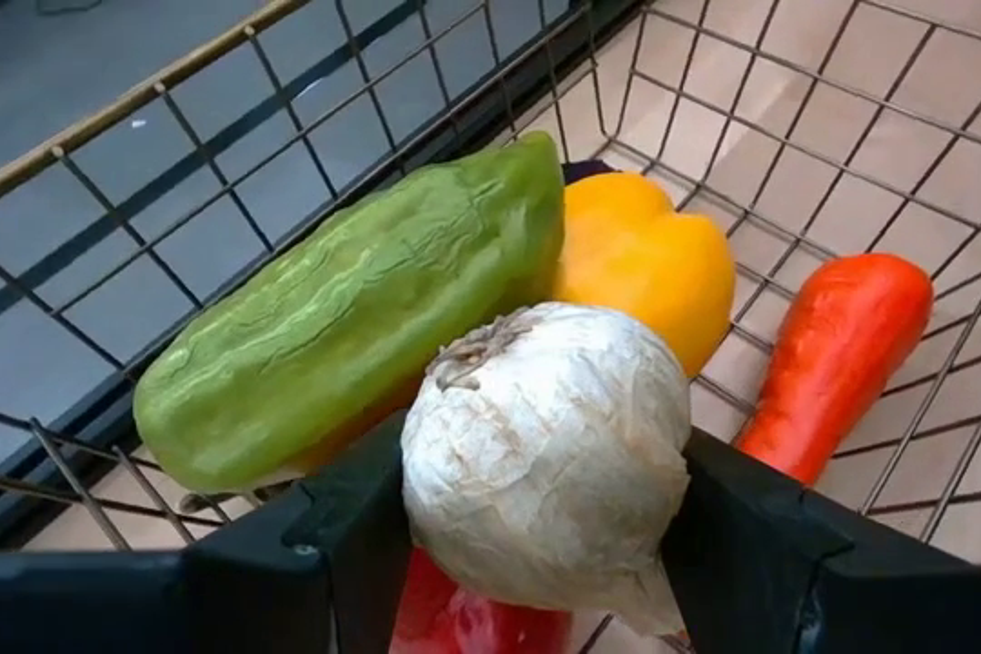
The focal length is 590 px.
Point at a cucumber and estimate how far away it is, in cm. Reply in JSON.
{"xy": [291, 366], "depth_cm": 13.4}
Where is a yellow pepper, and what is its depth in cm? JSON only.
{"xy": [647, 264], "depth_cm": 18.2}
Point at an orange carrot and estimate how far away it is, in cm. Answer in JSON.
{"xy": [862, 309], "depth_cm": 21.0}
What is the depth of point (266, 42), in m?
1.66
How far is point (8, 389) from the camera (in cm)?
116.1
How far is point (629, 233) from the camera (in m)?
0.19
